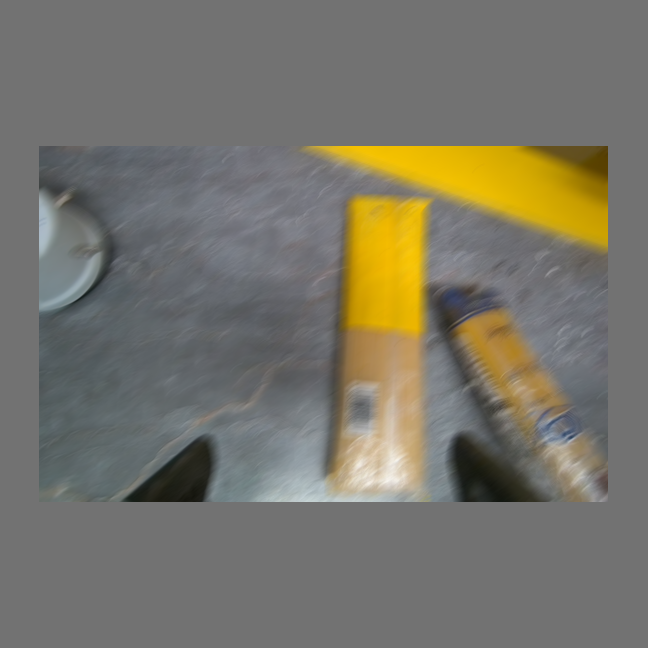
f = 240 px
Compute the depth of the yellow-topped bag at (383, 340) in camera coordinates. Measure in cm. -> Roughly 21.8 centimetres.
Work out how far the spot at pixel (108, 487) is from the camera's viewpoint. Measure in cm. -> Somewhere near 19.2 centimetres.
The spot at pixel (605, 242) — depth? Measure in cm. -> The camera is 31.9 centimetres from the spot at pixel (605, 242).
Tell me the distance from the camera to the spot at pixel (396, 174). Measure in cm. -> Its depth is about 28.8 centimetres.
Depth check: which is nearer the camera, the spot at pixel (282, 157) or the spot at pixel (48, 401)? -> It looks like the spot at pixel (48, 401) is nearer.
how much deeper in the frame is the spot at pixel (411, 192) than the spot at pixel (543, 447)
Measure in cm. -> Around 9.7 centimetres deeper.
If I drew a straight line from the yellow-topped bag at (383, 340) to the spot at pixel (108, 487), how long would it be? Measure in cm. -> Close to 23.5 centimetres.
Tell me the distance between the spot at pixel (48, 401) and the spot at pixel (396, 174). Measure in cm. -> They're about 38.3 centimetres apart.
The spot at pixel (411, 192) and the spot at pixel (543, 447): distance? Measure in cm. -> It comes to 27.3 centimetres.
